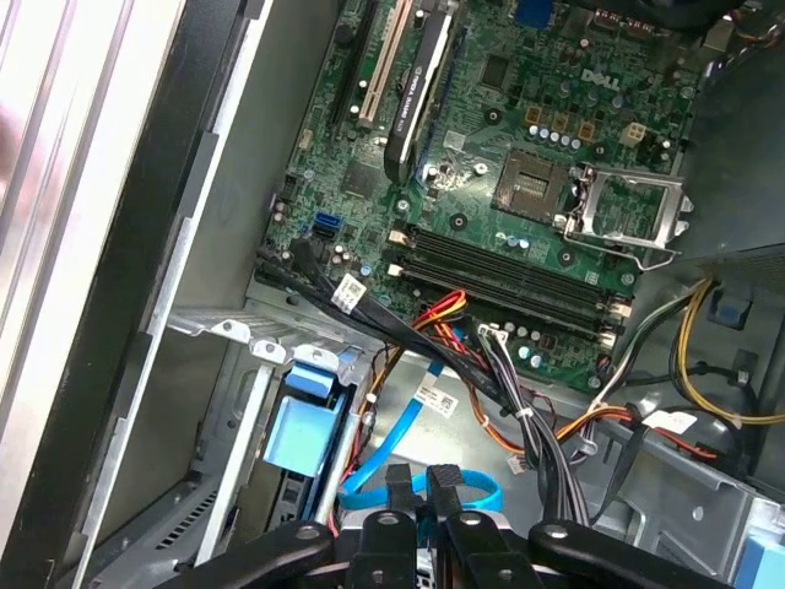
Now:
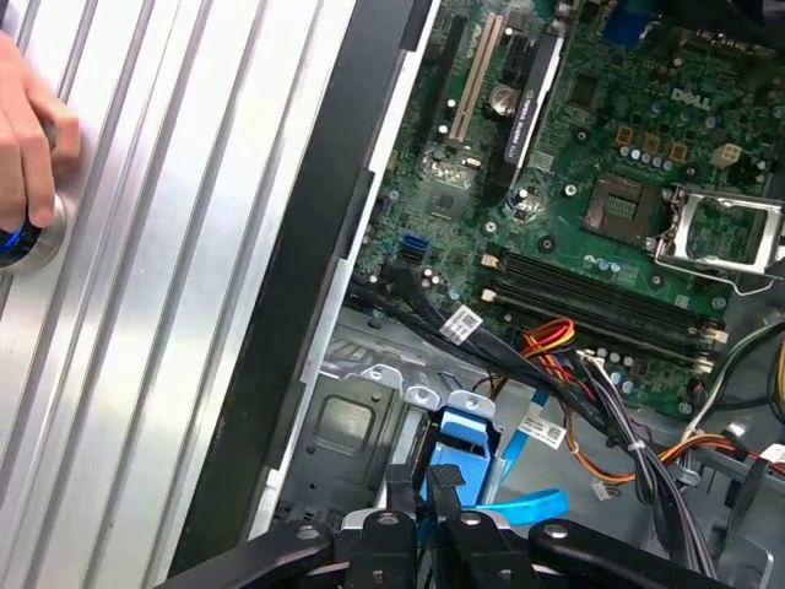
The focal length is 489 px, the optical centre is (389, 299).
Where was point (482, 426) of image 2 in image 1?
[328, 379]
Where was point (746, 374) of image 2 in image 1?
[655, 349]
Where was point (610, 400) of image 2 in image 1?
[502, 369]
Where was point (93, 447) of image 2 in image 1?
[21, 422]
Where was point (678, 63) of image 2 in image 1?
[585, 44]
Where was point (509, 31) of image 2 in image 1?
[420, 13]
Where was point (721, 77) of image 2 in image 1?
[630, 59]
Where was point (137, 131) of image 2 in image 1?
[65, 114]
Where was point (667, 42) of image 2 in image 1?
[574, 23]
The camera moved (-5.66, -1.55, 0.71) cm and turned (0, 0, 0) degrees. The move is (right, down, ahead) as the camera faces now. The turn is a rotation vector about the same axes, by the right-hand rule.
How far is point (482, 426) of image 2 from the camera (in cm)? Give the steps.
In image 1: (328, 379)
Lens distortion: small
Without the rotation = (328, 379) rotated by (0, 0, 0) degrees = (328, 379)
Disparity in x = 328 - 482 = -154 px
Pixels from centre = 328 - 389 = -61 px
Depth = (focal length × move right - pixels from centre × move ahead) / disparity = (489 × (-5.66) - (-61) × 0.71) / (-154) = (-2767.74 - (-43.31)) / (-154) = -2724.43 / (-154) = 17.7 cm
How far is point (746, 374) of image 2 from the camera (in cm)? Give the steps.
In image 1: (655, 349)
Lens distortion: small
Without the rotation = (655, 349) rotated by (0, 0, 0) degrees = (655, 349)
Disparity in x = 655 - 746 = -91 px
Pixels from centre = 655 - 389 = 266 px
Depth = (focal length × move right - pixels from centre × move ahead) / disparity = (489 × (-5.66) - 266 × 0.71) / (-91) = (-2767.74 - 188.86) / (-91) = -2956.6 / (-91) = 32.5 cm
